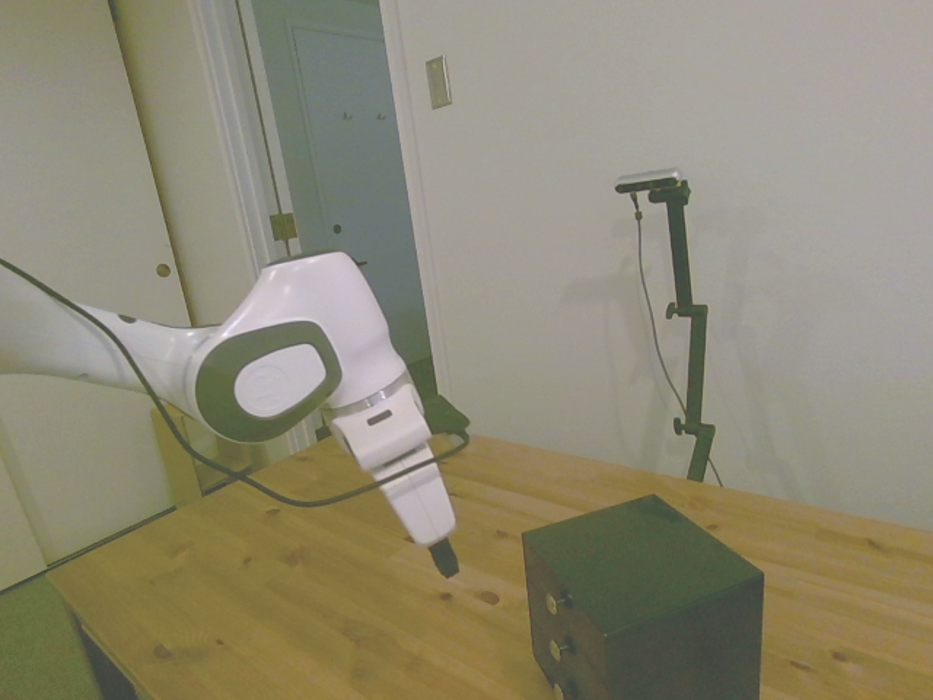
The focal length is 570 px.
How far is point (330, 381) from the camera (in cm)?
45.0
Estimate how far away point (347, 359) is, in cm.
47.5
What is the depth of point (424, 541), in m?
0.460
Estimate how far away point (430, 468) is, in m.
0.458
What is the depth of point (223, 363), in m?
0.413
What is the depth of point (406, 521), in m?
0.453
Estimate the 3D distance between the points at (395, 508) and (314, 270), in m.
0.201
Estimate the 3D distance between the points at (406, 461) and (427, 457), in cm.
1.8
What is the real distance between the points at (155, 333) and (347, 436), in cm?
19.3
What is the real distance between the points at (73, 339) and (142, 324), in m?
0.052
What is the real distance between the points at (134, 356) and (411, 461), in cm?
25.2
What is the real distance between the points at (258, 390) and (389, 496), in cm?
13.0
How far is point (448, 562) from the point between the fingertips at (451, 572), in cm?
2.1
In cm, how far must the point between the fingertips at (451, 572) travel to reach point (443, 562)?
2.4
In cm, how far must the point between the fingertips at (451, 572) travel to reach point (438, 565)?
2.6
